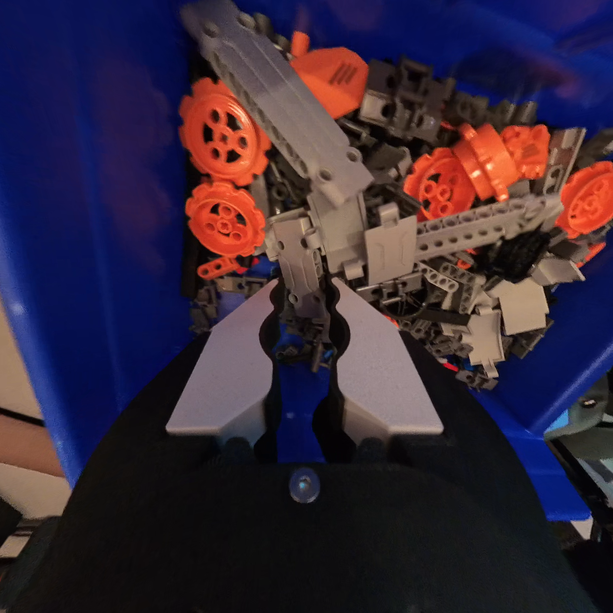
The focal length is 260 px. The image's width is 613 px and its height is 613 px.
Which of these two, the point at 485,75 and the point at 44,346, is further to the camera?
the point at 485,75

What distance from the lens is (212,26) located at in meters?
0.094

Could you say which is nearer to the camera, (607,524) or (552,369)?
(552,369)

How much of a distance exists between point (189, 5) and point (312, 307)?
0.133 meters

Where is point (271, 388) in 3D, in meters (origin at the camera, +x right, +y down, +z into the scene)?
(-0.010, 0.023, 0.072)

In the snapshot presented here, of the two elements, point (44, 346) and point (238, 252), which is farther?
point (238, 252)

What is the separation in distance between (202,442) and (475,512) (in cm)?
5.7

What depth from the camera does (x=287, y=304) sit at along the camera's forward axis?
16.3 cm

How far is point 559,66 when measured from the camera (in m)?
0.094

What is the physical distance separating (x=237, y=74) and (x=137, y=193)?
58 millimetres

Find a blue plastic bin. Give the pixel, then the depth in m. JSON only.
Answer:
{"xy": [83, 205], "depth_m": 0.073}

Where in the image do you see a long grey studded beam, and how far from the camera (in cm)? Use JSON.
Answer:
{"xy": [278, 99], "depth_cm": 9.8}

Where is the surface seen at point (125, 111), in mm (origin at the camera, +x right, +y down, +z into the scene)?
(-57, -62, 82)

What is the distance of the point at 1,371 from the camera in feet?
0.627

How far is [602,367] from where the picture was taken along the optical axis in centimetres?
16.9

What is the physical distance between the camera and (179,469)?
0.181 ft

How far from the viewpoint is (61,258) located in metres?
0.070

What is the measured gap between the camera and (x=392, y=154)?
12.3cm

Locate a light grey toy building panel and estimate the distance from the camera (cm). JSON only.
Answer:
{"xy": [300, 265], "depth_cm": 13.8}

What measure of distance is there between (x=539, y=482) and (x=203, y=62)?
30.0 centimetres
